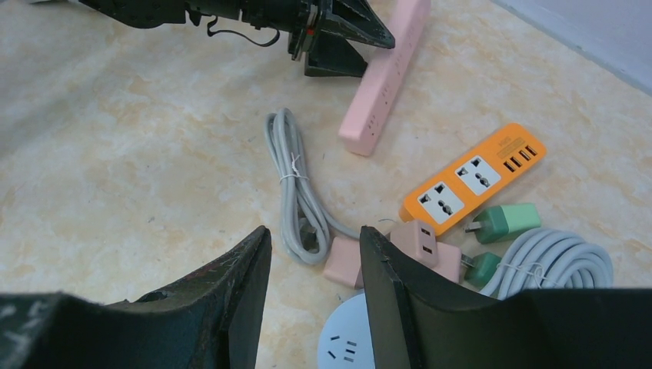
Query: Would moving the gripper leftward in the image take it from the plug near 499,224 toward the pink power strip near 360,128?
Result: yes
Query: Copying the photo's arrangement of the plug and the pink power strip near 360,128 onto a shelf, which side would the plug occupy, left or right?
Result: right
